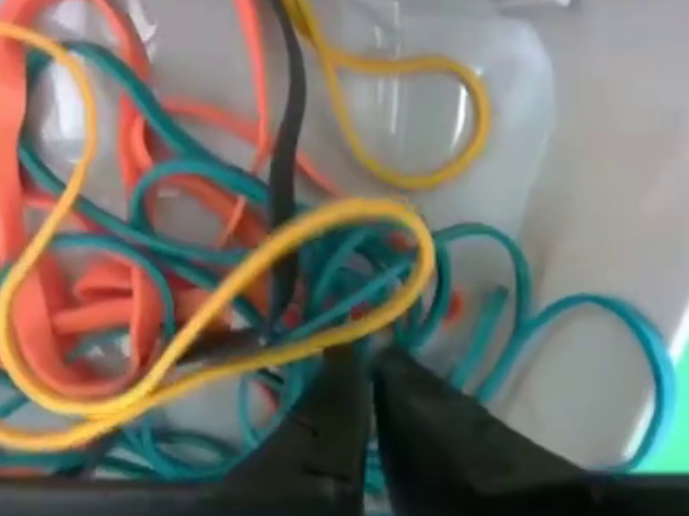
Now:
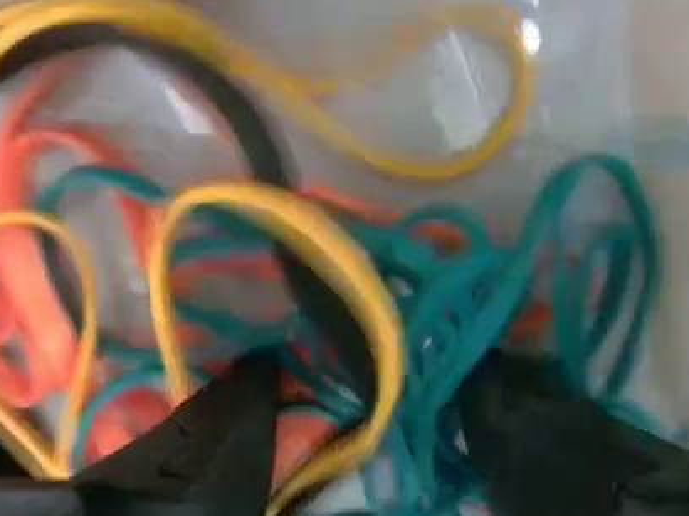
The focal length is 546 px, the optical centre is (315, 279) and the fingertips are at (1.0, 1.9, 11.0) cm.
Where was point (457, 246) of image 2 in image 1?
[400, 247]
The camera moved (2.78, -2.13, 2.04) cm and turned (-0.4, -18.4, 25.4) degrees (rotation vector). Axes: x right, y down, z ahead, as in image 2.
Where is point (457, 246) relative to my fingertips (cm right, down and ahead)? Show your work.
In image 1: (400, 247)
Lens distortion: small
With the camera's turn undone = (400, 247) rotated by (0.4, 18.4, -25.4) degrees = (563, 162)
Parallax in x = 563 - 457 = 106 px
Pixels from centre = 563 - 315 = 248 px
Depth = (focal length * move right - pixels from centre * move ahead) / parallax = (546 * 2.78 - 248 * 2.04) / 106 = (1517.88 - 505.92) / 106 = 1011.96 / 106 = 9.5 cm
Right of the camera = (x - centre x) * depth / focal length = (457 - 315) * 9.5 / 546 = 2.5 cm
Down from the camera = (y - centre y) * depth / focal length = (246 - 279) * 9.5 / 546 = -0.6 cm
From the fingertips = (right, down, depth) - fingertips = (2.5, -0.6, 9.5) - (1.0, 1.9, 11.0) = (1.5, -2.5, -1.5) cm
Would the fingertips close on that exact spot? no
